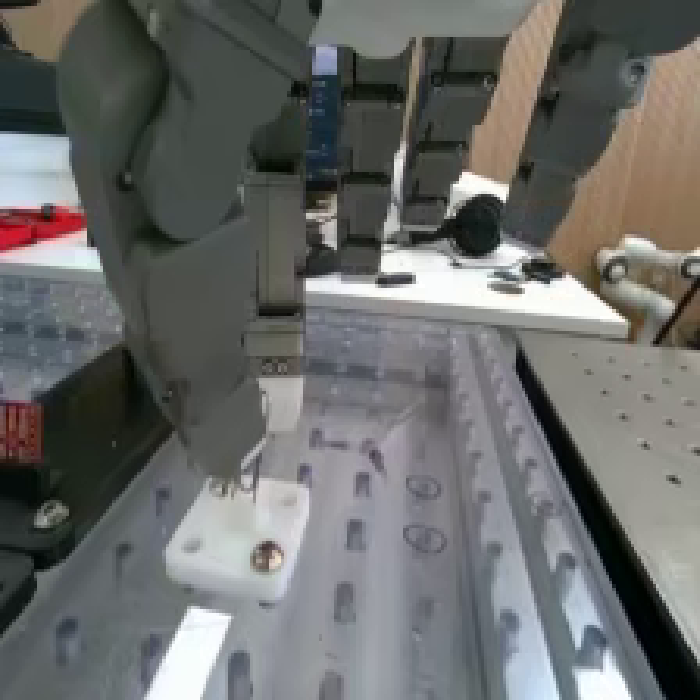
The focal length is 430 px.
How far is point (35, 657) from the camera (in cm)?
11.0
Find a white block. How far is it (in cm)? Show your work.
Pixel: (235, 545)
Opposite edges: (183, 520), (298, 549)
Apparent size = sqrt((298 - 183)^2 + (549 - 520)^2) = 119 px
True size: about 4.0 cm
Distance from the camera = focal length * true size / apparent size = 430 * 4.0 / 119 = 14.5 cm
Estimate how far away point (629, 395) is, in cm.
26.2
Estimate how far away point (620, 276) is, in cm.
219.8
